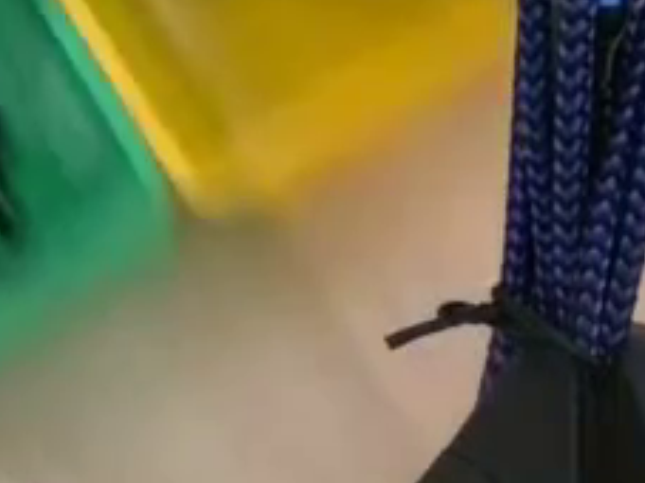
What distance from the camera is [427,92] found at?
0.776 feet

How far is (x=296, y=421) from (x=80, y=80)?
10.3 cm

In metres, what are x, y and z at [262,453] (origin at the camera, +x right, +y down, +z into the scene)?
(-0.014, 0.055, 0.250)

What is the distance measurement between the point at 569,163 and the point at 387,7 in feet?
0.637

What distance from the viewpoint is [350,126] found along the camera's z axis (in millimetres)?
222

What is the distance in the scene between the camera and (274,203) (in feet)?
0.883

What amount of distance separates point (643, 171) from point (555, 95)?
0.012m

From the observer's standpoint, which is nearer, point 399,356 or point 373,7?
point 399,356

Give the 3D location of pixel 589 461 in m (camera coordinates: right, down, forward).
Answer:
(0.026, 0.021, 0.085)

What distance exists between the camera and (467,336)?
247 mm

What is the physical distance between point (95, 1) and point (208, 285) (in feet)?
0.264

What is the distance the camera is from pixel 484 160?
0.855 feet

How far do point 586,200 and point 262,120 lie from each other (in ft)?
0.610

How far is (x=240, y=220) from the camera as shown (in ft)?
0.887

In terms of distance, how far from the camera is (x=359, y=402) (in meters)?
0.248

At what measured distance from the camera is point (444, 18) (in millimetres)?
272

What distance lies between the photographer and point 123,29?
0.248 m

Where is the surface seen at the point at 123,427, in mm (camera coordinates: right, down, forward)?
(-51, 49, 259)

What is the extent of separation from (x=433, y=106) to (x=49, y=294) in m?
0.112
